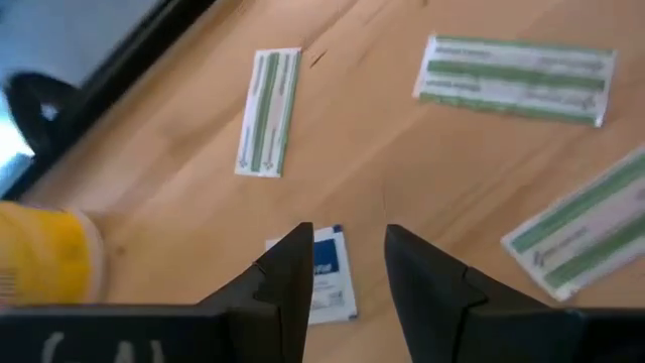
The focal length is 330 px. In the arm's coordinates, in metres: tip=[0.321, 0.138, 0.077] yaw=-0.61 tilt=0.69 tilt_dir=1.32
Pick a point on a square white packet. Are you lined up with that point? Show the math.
Square white packet: at (325, 274)
Where the gripper would land if it went straight down: (381, 256)
Gap right in the picture ≈ -0.032 m
Gap up in the picture ≈ -0.009 m
Picture right, in the arm's axes = (cos(yaw), sin(yaw)) = (cos(-0.61), sin(-0.61)) = (0.820, -0.573)
Picture up, in the arm's axes = (-sin(yaw), cos(yaw)) = (0.573, 0.820)
Move = gap right × picture right + gap up × picture up = -0.032 × (0.820, -0.573) + (-0.009) × (0.573, 0.820) = (-0.031, 0.011) m
Target = tip + move = (0.321, 0.138) + (-0.031, 0.011) = (0.290, 0.149) m
Distance to move = √((-0.031)² + 0.011²) = 0.033 m
Lined up (within 0.02 m)? 0.033 ≥ 0.02, so no
